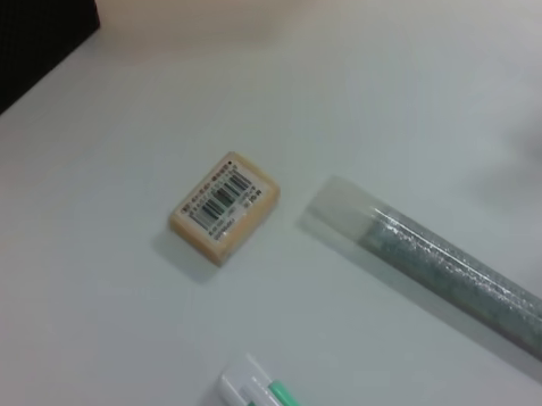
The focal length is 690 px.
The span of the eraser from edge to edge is 0.024 metres.
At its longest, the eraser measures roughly 0.034 metres.
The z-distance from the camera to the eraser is 0.227 metres.
